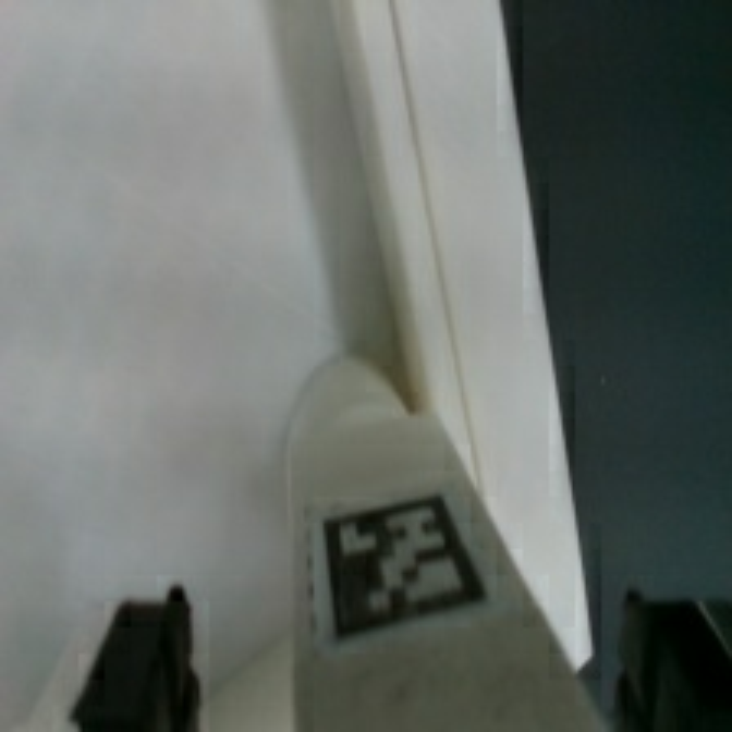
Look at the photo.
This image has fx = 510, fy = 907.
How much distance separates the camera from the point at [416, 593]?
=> 0.072 meters.
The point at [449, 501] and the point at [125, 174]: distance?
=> 0.083 meters.
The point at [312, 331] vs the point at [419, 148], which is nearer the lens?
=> The point at [419, 148].
